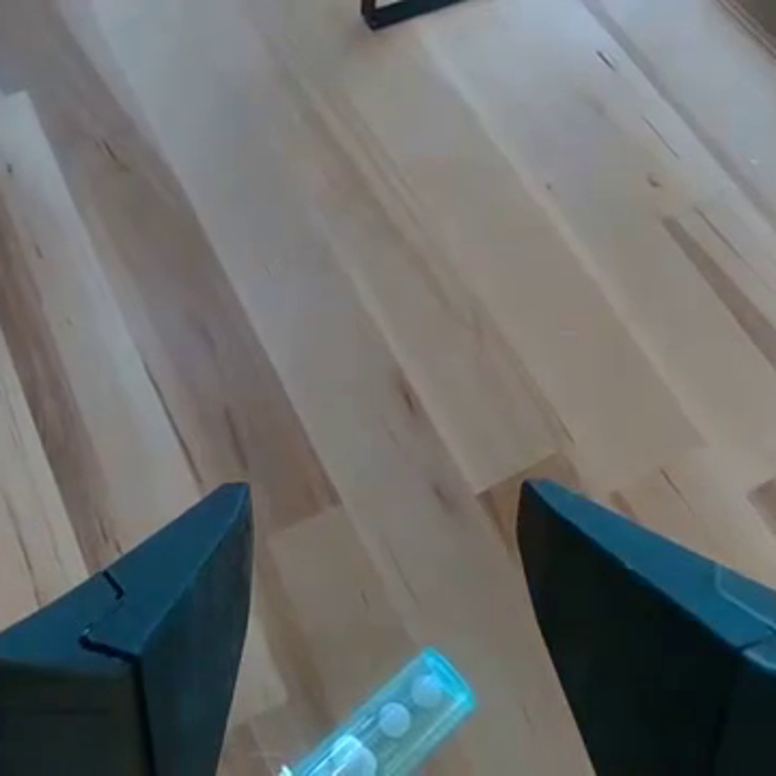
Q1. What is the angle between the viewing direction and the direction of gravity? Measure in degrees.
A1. around 23 degrees

